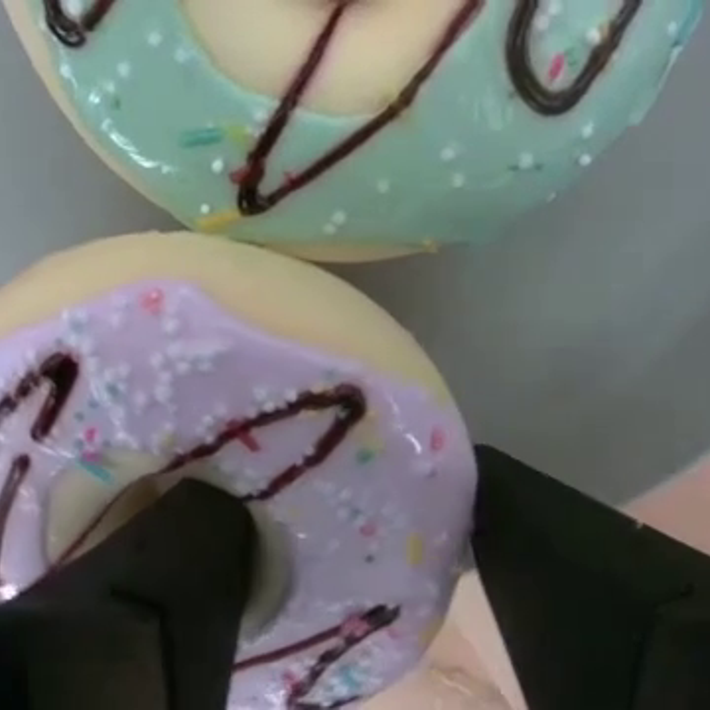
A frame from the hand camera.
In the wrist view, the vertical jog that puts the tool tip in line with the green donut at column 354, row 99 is 2.3 in up.
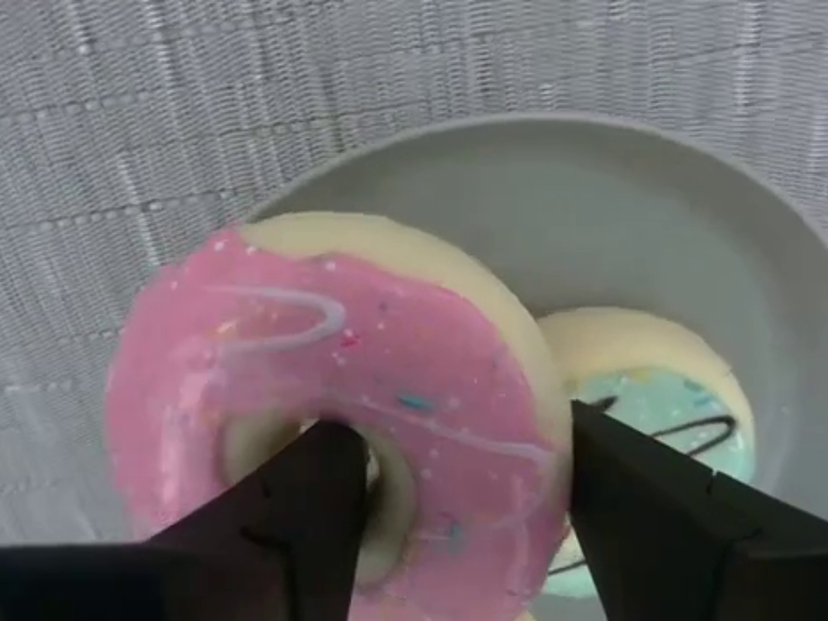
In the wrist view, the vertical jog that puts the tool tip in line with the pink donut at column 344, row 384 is 0.7 in up.
